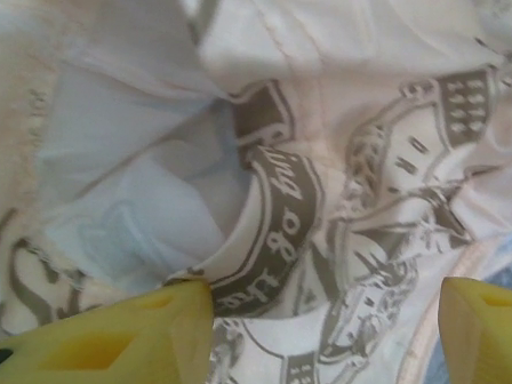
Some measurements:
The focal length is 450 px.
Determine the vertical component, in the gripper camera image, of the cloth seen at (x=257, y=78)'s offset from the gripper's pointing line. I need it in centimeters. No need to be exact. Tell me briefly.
4 cm up in the tool frame.
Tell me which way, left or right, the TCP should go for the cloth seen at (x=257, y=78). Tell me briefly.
Hmm, left.
